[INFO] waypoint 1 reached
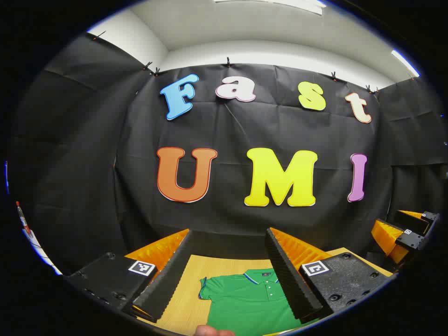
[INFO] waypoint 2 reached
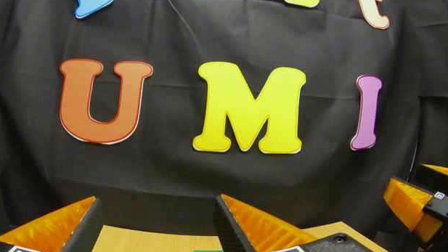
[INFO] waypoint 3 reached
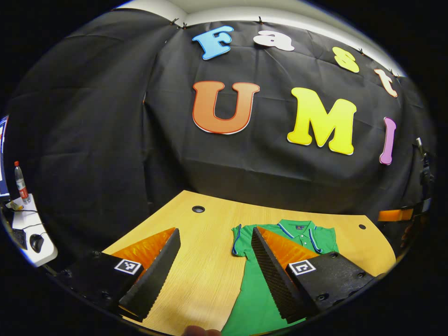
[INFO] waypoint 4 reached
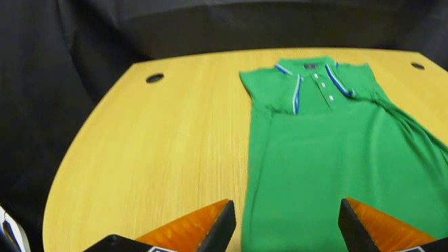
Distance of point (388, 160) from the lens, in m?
about 0.242 metres
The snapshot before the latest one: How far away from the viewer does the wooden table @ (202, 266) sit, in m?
about 0.290 metres
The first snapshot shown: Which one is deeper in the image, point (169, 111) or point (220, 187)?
point (169, 111)
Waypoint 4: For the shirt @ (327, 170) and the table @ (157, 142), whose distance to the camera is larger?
the table
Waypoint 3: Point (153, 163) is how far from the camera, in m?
about 0.675 metres
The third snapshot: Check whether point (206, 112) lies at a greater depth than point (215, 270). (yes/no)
yes
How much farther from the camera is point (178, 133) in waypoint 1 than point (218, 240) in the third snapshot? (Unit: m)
0.352 metres
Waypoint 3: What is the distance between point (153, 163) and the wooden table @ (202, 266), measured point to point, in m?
about 0.573 metres
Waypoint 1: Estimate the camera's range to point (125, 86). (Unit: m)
about 0.639 metres
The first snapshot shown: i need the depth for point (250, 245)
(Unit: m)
about 0.600 metres
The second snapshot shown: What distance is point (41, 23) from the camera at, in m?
about 0.544 metres
